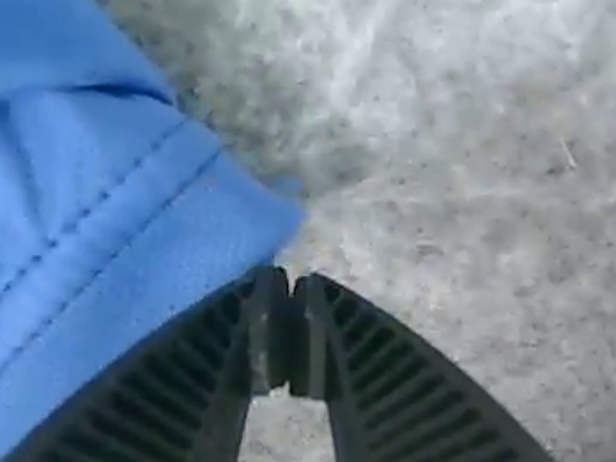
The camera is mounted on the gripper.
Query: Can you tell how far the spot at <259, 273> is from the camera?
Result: Its depth is about 12.7 cm.
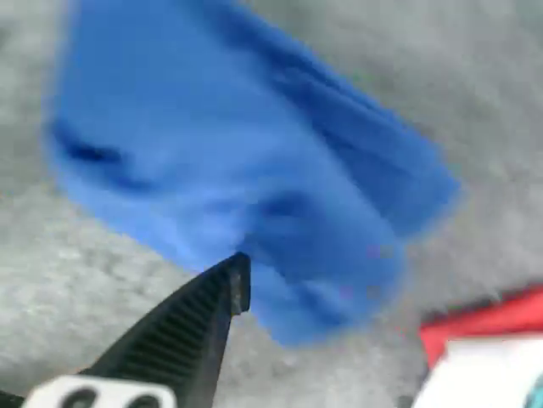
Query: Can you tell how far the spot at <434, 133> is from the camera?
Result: Its depth is about 19.4 cm.
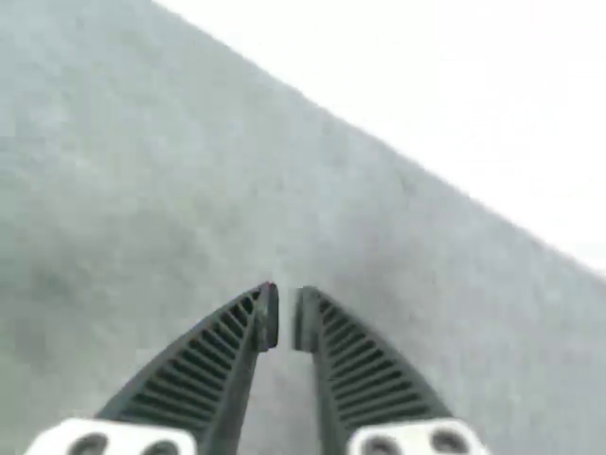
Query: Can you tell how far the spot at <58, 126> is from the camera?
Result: Its depth is about 32.7 cm.
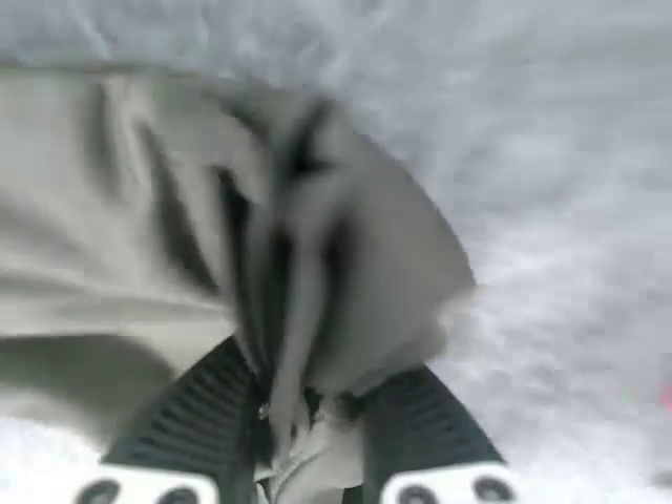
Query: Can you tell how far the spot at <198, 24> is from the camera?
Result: Its depth is about 10.9 cm.
